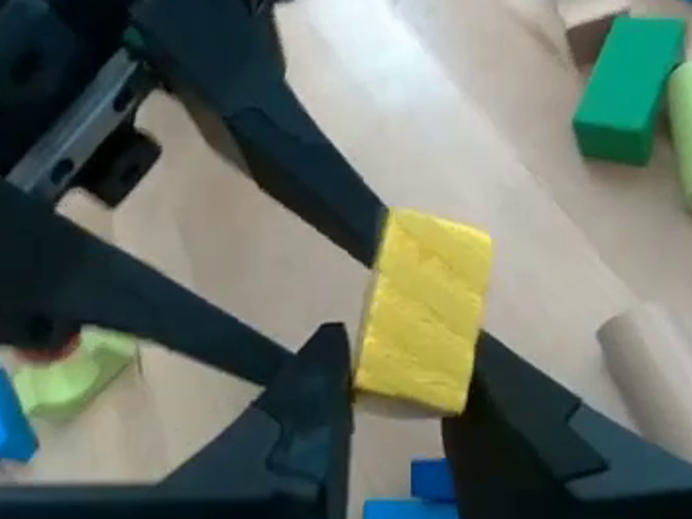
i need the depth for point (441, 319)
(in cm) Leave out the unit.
8.5
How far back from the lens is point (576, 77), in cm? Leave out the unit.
32.4
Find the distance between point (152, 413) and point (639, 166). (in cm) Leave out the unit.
27.9
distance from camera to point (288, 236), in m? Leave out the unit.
0.365
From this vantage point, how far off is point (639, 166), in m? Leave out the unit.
0.288
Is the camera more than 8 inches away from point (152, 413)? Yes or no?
Yes
